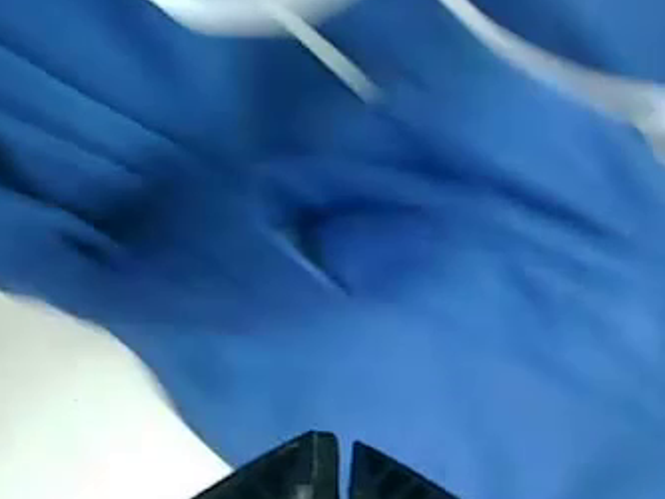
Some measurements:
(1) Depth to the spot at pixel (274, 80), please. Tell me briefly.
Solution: Looking through the camera, the spot at pixel (274, 80) is about 15.5 cm away.
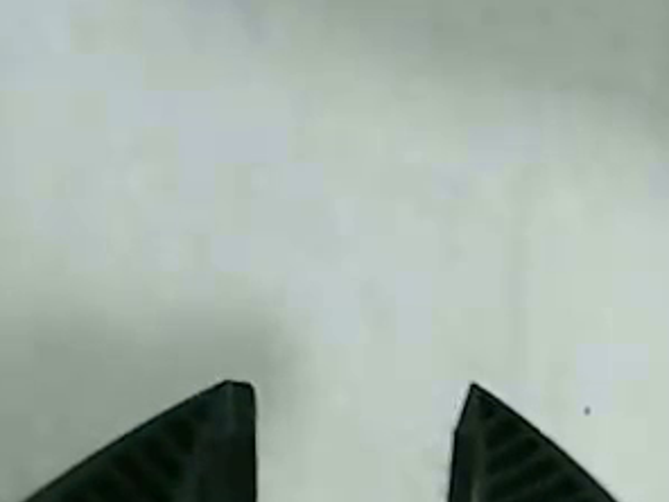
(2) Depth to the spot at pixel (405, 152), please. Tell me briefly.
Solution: Looking through the camera, the spot at pixel (405, 152) is about 16.4 cm away.
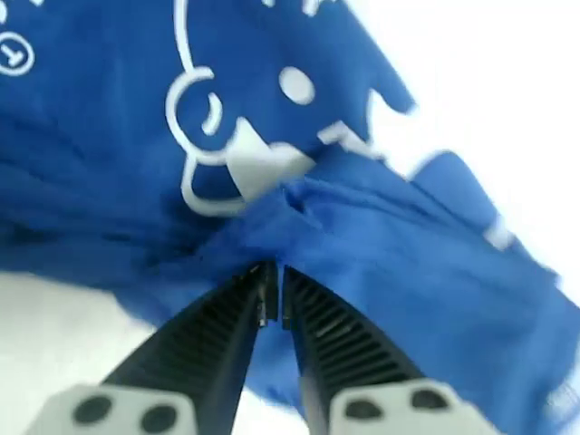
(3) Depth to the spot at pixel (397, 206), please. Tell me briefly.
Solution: Looking through the camera, the spot at pixel (397, 206) is about 14.1 cm away.
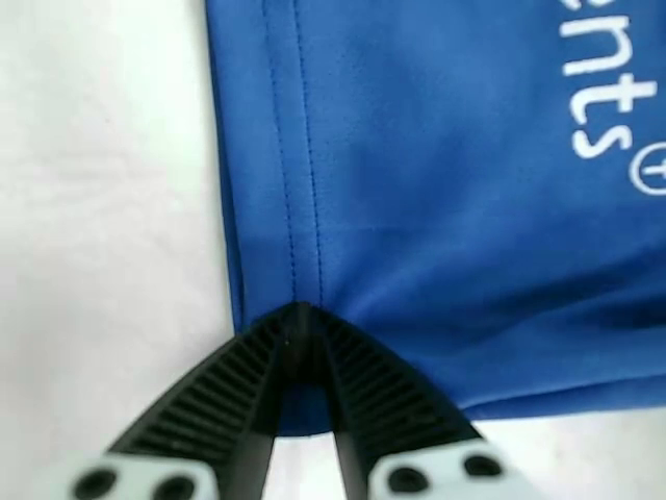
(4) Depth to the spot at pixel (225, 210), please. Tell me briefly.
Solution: Looking through the camera, the spot at pixel (225, 210) is about 12.1 cm away.
